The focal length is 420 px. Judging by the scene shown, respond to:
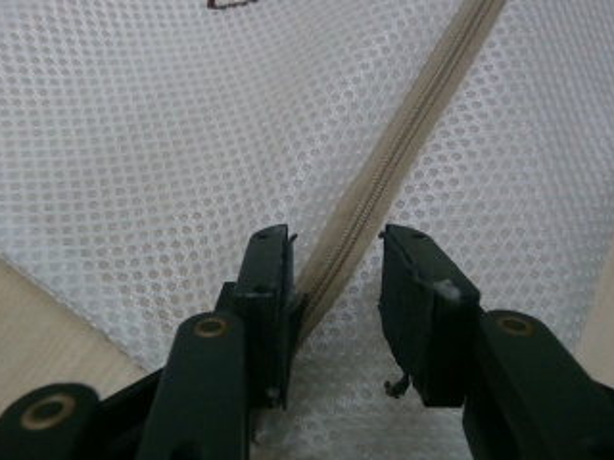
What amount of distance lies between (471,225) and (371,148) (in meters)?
0.04

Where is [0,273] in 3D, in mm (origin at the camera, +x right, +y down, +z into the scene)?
(-101, 14, 135)

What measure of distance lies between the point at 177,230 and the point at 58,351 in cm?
5.7

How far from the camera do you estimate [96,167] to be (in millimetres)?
127

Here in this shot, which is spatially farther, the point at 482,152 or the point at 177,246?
the point at 482,152

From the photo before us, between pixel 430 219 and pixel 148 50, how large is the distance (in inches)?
4.84

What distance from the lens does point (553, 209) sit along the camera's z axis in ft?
0.47

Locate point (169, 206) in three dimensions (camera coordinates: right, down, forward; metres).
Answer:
(-0.040, -0.007, 0.122)

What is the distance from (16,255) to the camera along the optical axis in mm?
127

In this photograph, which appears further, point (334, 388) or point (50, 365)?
point (50, 365)

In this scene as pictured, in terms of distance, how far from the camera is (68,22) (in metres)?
0.16

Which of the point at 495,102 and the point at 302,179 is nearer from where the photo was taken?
the point at 302,179

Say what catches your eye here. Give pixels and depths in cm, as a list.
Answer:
- zipper (396, 152): 13.5 cm

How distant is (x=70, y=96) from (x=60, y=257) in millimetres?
65

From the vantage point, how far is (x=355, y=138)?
0.14 metres

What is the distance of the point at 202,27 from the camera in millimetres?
167

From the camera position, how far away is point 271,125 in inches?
5.26

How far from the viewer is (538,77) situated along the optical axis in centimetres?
15.1
